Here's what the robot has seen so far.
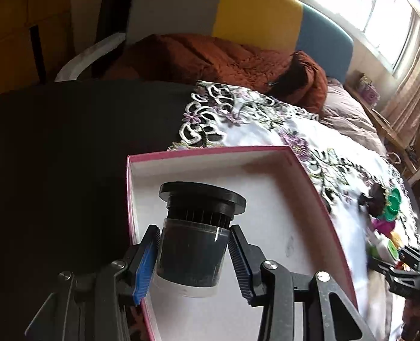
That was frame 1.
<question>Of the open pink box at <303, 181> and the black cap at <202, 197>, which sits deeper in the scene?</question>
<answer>The open pink box</answer>
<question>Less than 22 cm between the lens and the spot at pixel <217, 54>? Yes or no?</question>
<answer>No</answer>
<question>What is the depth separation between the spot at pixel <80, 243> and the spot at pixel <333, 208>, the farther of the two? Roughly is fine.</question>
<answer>9 cm</answer>
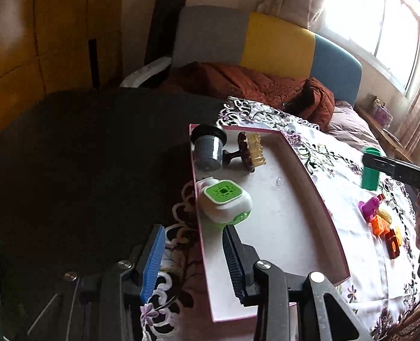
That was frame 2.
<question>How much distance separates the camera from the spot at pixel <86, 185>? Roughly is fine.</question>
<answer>23 cm</answer>
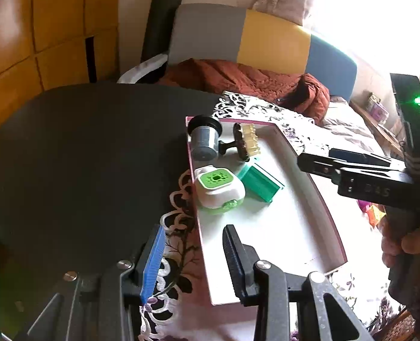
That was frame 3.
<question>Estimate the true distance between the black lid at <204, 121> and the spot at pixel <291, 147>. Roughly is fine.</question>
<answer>17 cm</answer>
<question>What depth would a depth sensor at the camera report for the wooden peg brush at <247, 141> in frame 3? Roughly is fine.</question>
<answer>27 cm</answer>
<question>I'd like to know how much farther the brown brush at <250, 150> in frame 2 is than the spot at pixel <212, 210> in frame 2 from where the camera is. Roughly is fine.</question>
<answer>8 cm</answer>
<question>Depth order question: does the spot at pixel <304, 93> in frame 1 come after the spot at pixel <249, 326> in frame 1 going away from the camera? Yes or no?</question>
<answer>Yes</answer>
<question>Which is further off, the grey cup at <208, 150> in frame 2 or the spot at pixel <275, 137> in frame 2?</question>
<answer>The spot at pixel <275, 137> in frame 2</answer>
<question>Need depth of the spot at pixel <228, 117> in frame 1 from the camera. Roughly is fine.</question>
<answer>27 cm</answer>
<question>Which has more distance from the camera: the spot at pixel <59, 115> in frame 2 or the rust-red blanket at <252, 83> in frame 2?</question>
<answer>The rust-red blanket at <252, 83> in frame 2</answer>
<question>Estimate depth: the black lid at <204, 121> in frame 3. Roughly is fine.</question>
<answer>28 cm</answer>
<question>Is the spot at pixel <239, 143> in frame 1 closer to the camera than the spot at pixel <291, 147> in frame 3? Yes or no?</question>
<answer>Yes</answer>
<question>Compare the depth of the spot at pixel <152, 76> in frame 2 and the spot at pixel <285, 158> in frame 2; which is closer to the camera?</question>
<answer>The spot at pixel <285, 158> in frame 2</answer>
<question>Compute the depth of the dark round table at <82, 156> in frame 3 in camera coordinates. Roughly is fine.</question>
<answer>26 cm</answer>
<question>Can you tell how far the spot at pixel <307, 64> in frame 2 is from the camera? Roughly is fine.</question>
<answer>78 cm</answer>
